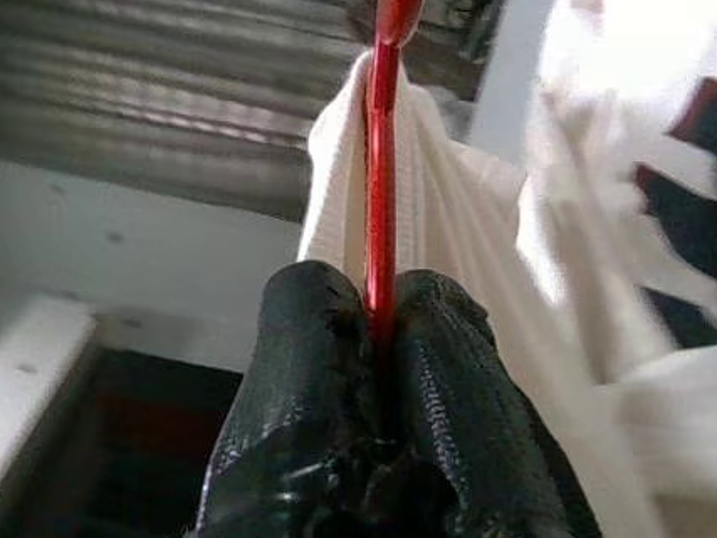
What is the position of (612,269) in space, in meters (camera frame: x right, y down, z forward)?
(0.090, 0.000, 0.248)

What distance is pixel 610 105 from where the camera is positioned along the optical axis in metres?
0.261

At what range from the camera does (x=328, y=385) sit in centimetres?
6.6

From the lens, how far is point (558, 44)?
311 millimetres

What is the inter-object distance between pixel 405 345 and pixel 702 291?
171 mm

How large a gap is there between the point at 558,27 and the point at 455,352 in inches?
11.00

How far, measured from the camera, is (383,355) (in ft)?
0.267

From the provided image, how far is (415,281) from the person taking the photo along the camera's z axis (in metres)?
0.090

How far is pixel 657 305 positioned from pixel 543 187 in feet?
0.291

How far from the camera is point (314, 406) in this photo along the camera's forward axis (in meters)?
0.064

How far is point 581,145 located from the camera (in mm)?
280

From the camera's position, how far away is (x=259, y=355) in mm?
74

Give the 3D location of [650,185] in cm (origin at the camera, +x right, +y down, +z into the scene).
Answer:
(9.6, -2.8, 22.8)

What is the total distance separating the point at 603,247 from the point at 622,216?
0.016m

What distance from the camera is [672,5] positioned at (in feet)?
0.760

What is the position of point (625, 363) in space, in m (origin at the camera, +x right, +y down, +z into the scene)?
(0.085, 0.030, 0.225)

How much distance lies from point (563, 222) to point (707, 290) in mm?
75
